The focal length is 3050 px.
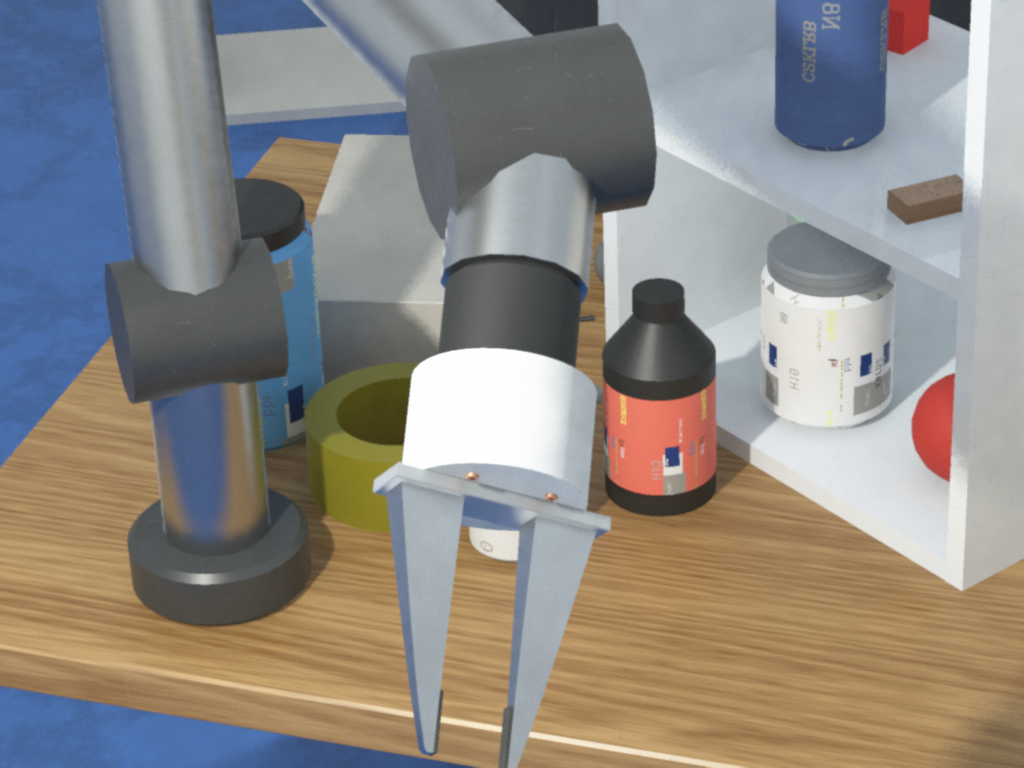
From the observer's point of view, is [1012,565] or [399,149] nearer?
[1012,565]

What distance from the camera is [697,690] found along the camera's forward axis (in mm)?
1627

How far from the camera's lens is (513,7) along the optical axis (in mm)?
2458

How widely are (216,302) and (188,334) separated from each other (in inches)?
0.89

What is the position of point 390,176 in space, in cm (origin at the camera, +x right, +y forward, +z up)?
(-8.0, 201.9, 13.7)

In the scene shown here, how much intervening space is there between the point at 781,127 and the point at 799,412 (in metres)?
0.179

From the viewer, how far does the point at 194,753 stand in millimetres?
2767

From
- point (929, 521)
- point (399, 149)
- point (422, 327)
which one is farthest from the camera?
point (399, 149)

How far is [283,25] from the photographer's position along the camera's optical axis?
414.0 centimetres

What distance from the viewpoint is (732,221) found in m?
1.906

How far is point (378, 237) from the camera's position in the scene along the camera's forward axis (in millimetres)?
1946

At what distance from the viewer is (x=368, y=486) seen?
5.754 ft

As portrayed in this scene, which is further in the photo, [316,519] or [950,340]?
[950,340]

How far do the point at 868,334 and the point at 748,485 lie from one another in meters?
0.113

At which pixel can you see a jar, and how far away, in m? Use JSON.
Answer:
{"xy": [825, 330], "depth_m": 1.780}

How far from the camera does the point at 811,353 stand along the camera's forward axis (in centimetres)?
179.0

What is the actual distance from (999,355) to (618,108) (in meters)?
0.476

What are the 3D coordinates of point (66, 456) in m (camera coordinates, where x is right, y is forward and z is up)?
(-0.270, 1.852, -0.044)
